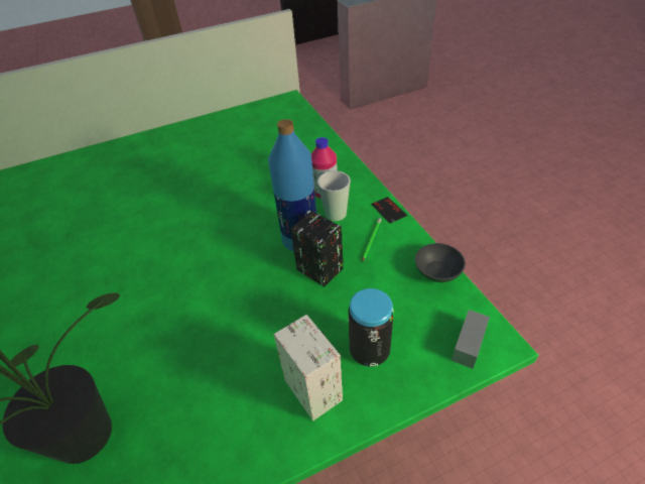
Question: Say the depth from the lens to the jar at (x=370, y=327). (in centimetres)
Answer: 74.9

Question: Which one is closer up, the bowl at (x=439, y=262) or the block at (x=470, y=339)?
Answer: block

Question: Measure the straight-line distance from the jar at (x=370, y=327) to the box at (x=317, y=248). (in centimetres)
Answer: 21.4

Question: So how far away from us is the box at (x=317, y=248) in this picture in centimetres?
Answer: 89.6

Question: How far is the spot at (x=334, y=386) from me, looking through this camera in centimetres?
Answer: 74.2

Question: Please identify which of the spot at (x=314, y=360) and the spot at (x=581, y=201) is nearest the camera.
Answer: spot at (x=314, y=360)

